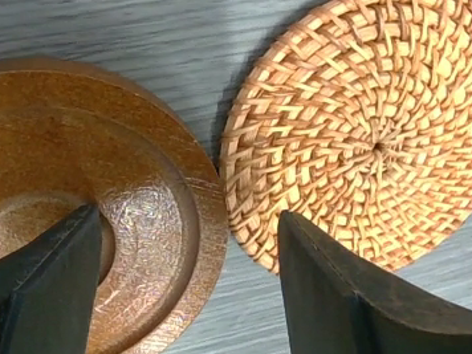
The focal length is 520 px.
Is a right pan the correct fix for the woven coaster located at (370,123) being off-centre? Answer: yes
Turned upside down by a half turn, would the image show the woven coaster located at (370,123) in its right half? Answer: no
